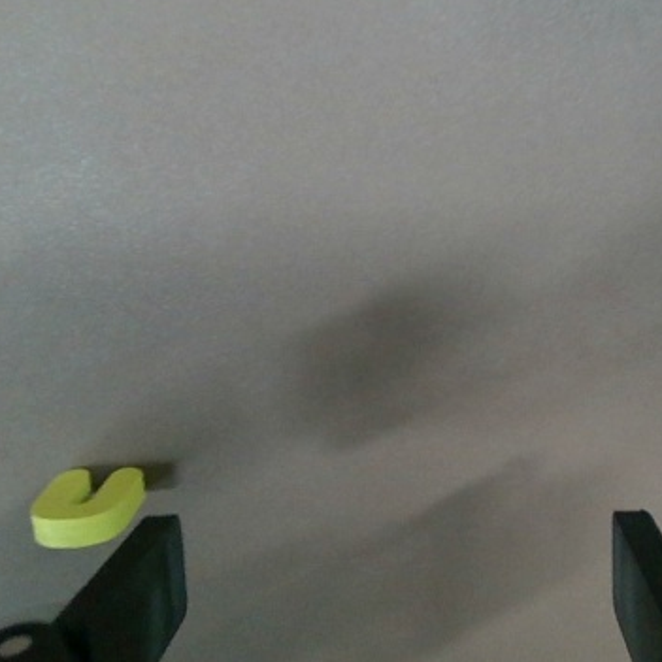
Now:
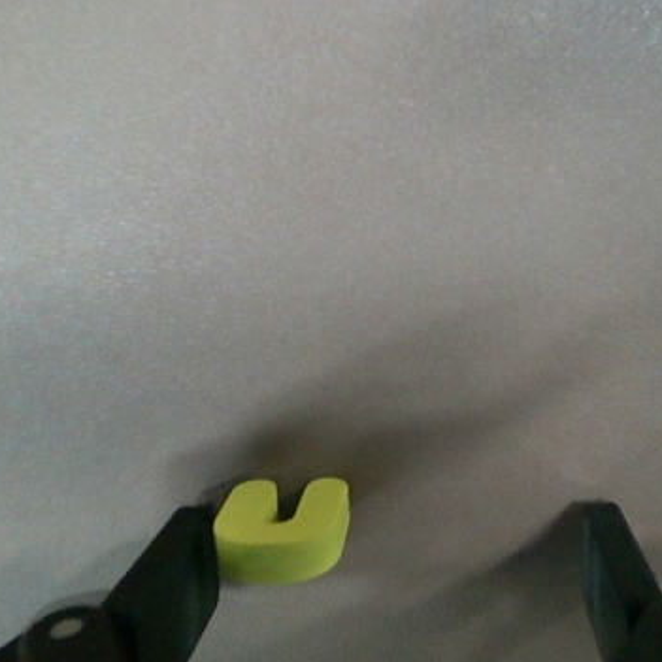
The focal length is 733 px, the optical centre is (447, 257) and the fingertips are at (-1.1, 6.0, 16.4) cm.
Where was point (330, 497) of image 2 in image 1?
[124, 483]
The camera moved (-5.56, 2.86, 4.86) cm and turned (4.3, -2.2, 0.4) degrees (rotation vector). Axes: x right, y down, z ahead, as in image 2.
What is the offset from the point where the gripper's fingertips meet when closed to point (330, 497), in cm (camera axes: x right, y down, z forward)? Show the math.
Same point in image 1: (124, 483)
Lens distortion: small
Corrected for the turn = (124, 483) rotated by (-4.3, 2.2, -0.4) degrees = (151, 543)
Parallax in x = 151 - 330 = -179 px
Pixels from centre = 151 - 447 = -296 px
Depth = (focal length * move right - pixels from centre * move ahead) / parallax = (733 * (-5.56) - (-296) * 4.86) / (-179) = (-4075.48 - (-1438.56)) / (-179) = -2636.92 / (-179) = 14.7 cm
Right of the camera = (x - centre x) * depth / focal length = (330 - 447) * 14.7 / 733 = -2.3 cm
Down from the camera = (y - centre y) * depth / focal length = (497 - 257) * 14.7 / 733 = 4.8 cm
From the fingertips = (right, down, depth) - fingertips = (-2.3, 4.8, 14.7) - (-1.1, 6.0, 16.4) = (-1.2, -1.2, -1.7) cm
Is that point where the fingertips would close? maybe
